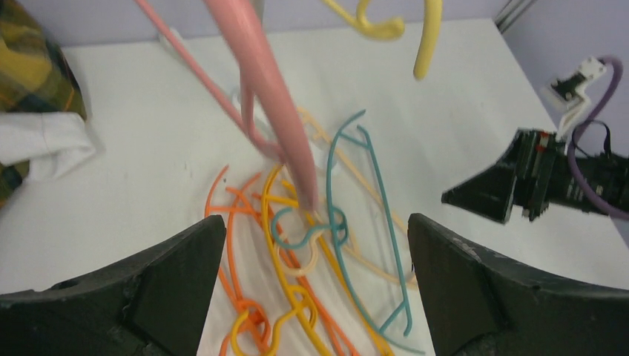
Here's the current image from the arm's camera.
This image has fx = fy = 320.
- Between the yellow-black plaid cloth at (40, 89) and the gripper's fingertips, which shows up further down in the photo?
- the gripper's fingertips
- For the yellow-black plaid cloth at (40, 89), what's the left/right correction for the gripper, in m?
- 0.343 m to the left
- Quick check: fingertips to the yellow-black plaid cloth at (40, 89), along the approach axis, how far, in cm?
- around 25.8 cm
